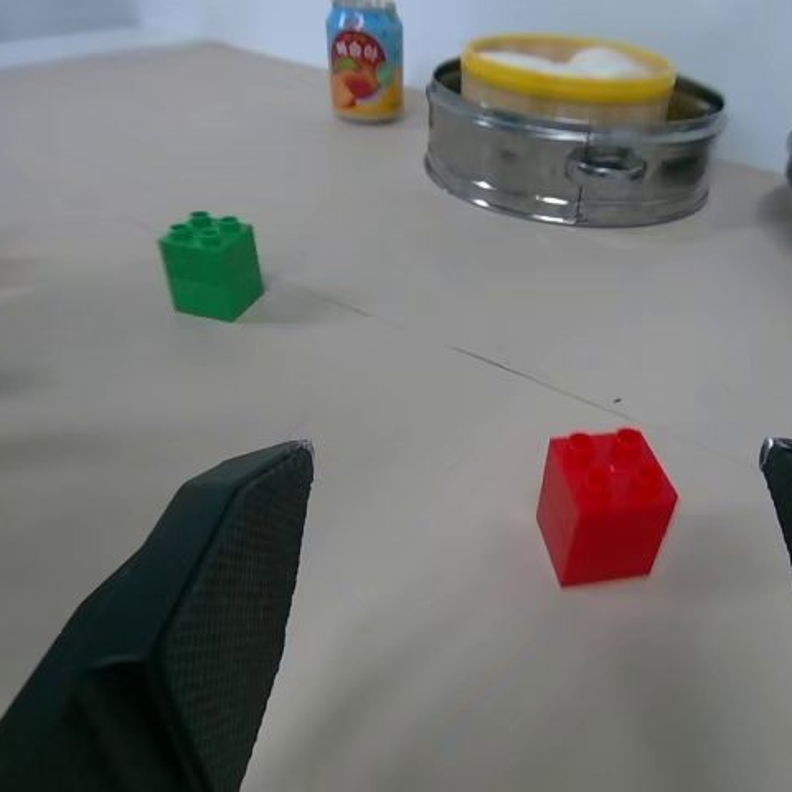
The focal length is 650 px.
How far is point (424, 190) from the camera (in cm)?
42.9
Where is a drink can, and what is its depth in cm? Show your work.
Pixel: (367, 61)
Edges: (329, 61), (401, 61)
Span in pixels = 401 - 329 = 72 px
Real span ≈ 5.9 cm
Distance = focal length * real span / span in pixels = 650 * 5.9 / 72 = 53.3 cm
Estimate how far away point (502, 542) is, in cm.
20.1
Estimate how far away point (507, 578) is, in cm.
19.1
